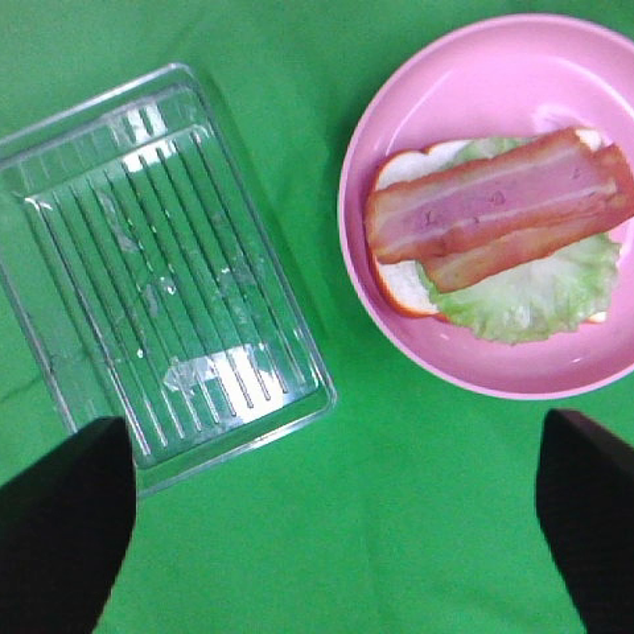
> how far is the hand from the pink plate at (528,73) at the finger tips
12.6 in
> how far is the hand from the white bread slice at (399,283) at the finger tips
9.8 in
